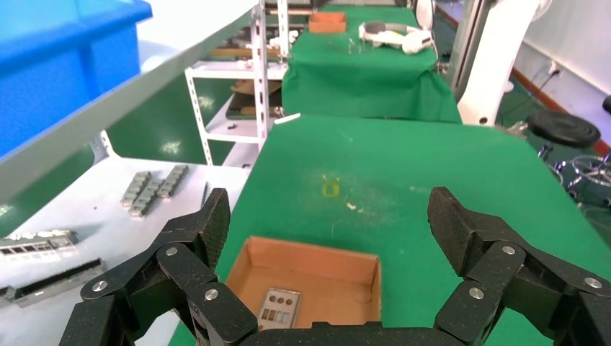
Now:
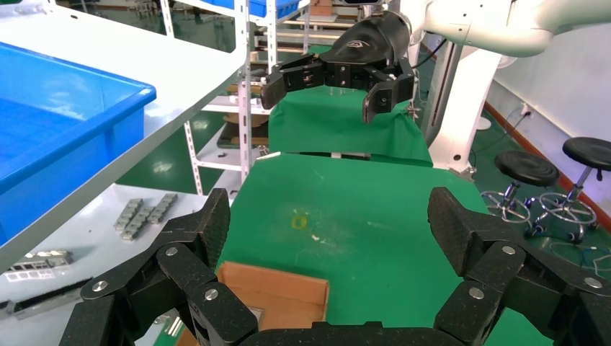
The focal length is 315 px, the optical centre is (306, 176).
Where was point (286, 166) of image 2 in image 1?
[308, 129]
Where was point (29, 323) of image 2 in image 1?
[33, 310]
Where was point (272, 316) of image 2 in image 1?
[311, 300]
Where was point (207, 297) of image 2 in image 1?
on the gripper
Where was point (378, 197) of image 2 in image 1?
[418, 159]
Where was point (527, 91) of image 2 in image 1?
[557, 48]
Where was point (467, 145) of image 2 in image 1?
[495, 106]
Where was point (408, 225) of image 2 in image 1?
[458, 190]
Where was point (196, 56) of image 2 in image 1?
out of view
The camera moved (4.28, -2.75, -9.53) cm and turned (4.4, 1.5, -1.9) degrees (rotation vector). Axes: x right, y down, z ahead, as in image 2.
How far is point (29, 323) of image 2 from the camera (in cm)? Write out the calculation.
Match in image 1: (33, 310)
Lens distortion: small
Corrected for the turn = (33, 310) rotated by (-4.4, -1.5, 1.9) degrees = (3, 333)
Shift in x = 3 - 29 = -26 px
Pixels from centre = 3 - 306 = -303 px
Depth = (focal length · move right - pixels from centre · move ahead) / shift = (315 · 4.28 - (-303) · (-9.53)) / (-26) = (1348.2 - 2887.59) / (-26) = -1539.39 / (-26) = 59.2 cm
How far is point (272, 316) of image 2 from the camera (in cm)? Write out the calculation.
Match in image 1: (311, 300)
Lens distortion: small
Corrected for the turn = (311, 300) rotated by (-4.4, -1.5, 1.9) degrees = (298, 329)
Shift in x = 298 - 272 = 26 px
Pixels from centre = 298 - 306 = -8 px
Depth = (focal length · move right - pixels from centre · move ahead) / shift = (315 · 4.28 - (-8) · (-9.53)) / 26 = (1348.2 - 76.24) / 26 = 1271.96 / 26 = 48.9 cm
